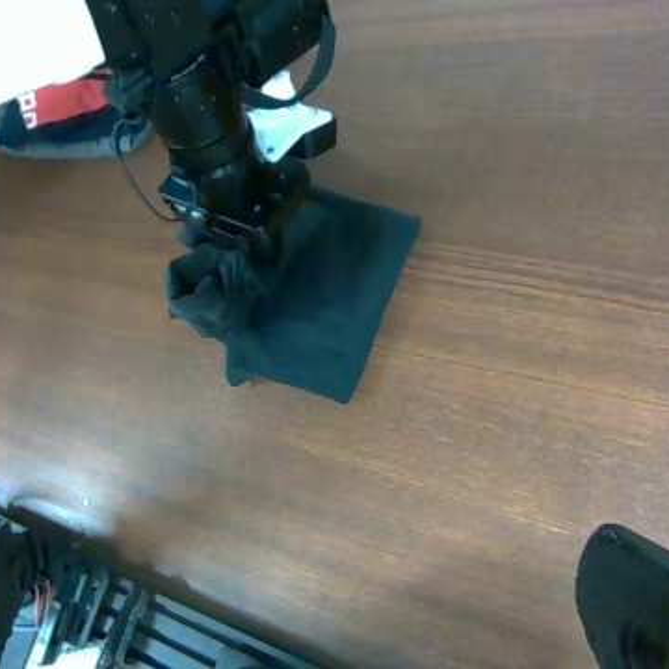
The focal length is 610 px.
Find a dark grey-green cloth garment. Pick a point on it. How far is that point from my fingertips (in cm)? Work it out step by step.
Where the fingertips would meet: at (298, 553), depth ≈ 9.5 cm
Dark grey-green cloth garment: at (294, 313), depth ≈ 55.0 cm
Forward = object depth - fingertip depth = 55.0 - 9.5 = 45.5 cm
Right of the fingertips ≈ -0.4 cm
Down from the fingertips ≈ -5.2 cm
Distance = √(forward² + right² + down²) = √(45.5² + (-0.4)² + (-5.2)²) = 45.8 cm
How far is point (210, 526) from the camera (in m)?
0.533
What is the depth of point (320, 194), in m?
0.596
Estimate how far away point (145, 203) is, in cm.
71.4
